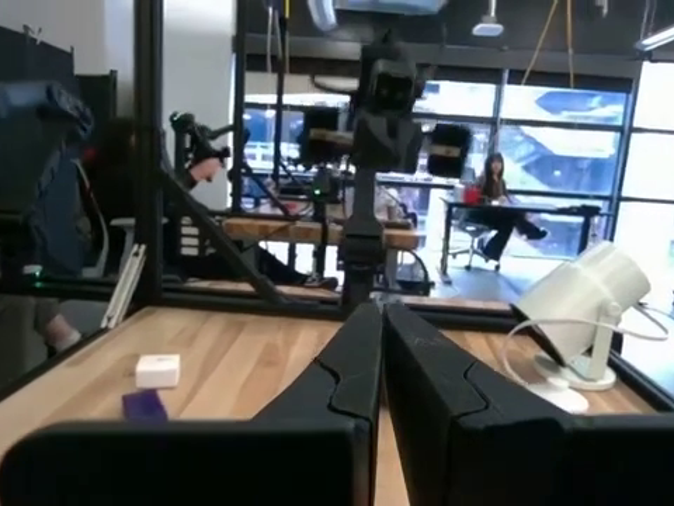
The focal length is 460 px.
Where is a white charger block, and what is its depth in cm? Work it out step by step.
Location: (156, 366)
Opposite edges: (135, 371), (179, 371)
Size in the image = 179 − 135 = 44 px
Actual size ≈ 4.7 cm
Distance from the camera = focal length × actual size ÷ size in the image = 460 × 4.7 ÷ 44 = 49.1 cm
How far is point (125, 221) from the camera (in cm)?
214.3
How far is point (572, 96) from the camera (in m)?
3.965
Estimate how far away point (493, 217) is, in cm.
393.2
